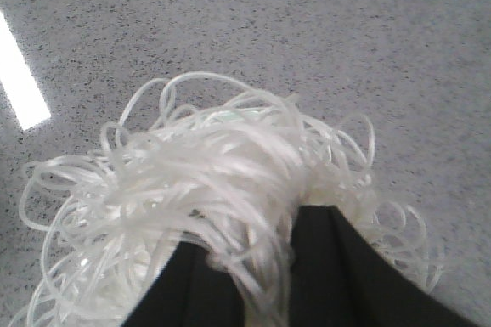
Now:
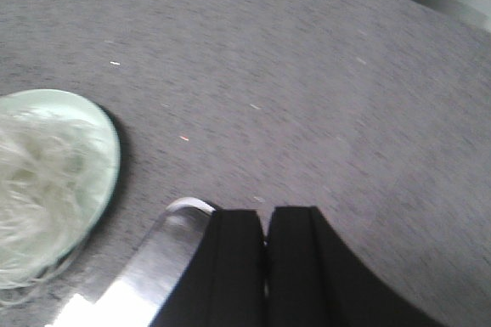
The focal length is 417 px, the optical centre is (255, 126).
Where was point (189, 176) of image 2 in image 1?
hidden
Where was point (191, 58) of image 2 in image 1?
[431, 136]
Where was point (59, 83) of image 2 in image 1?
hidden
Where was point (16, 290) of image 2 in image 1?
out of view
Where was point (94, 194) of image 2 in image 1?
hidden
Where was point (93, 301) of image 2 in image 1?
out of view
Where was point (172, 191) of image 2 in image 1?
hidden
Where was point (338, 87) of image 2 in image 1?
out of view
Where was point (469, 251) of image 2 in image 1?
out of view
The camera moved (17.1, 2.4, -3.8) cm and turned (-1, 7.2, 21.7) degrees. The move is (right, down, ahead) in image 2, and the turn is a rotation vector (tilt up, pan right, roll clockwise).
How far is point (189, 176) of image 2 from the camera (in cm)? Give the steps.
In image 1: hidden, so can't triangulate
Depth by eye ≈ 38.0 cm
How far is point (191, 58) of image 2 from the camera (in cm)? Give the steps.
In image 1: (431, 136)
Lens distortion: small
Corrected for the turn = (431, 136) rotated by (1, -7.2, -21.7) degrees = (364, 75)
Parallax in x = 364 − 191 = 173 px
Pixels from centre = 364 − 255 = 109 px
Depth = (focal length × move right − pixels from centre × move ahead) / parallax = (417 × 17.1 − 109 × (-3.8)) / 173 = (7130.7 − (-414.2)) / 173 = 7544.9 / 173 = 43.6 cm
